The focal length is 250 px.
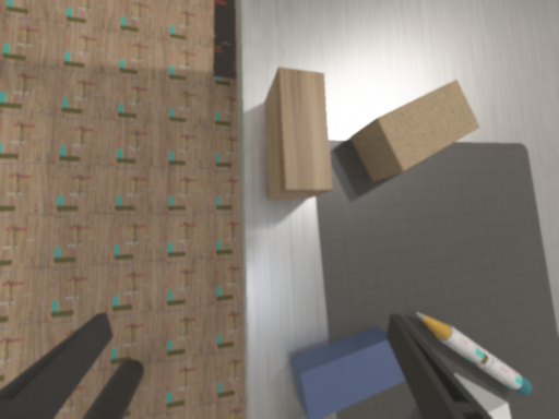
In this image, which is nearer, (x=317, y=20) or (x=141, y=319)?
(x=317, y=20)

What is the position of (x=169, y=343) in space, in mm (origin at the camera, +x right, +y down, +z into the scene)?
(-389, 474, 888)

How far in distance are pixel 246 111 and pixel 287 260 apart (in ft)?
0.414

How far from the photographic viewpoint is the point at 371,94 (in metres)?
0.242

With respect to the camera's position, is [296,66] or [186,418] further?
[186,418]

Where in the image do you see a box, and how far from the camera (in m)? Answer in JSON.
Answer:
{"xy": [414, 131], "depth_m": 0.200}

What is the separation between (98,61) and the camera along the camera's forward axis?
0.917m

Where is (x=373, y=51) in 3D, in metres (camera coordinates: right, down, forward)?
(0.093, -0.156, 0.247)

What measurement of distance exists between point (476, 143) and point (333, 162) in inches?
6.87

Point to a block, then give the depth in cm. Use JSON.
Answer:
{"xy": [345, 372], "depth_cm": 18.2}

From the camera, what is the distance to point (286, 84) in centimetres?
16.7

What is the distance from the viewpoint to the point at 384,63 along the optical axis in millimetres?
250

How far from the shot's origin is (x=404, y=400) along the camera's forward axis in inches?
8.57

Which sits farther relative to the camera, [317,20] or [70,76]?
[70,76]

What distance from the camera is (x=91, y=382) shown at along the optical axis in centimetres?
81.7

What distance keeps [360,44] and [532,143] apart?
24.0 cm

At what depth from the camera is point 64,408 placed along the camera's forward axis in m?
0.792

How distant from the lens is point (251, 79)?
21.0 cm

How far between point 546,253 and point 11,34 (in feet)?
4.886

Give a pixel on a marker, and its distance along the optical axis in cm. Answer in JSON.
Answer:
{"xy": [477, 355], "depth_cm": 22.3}
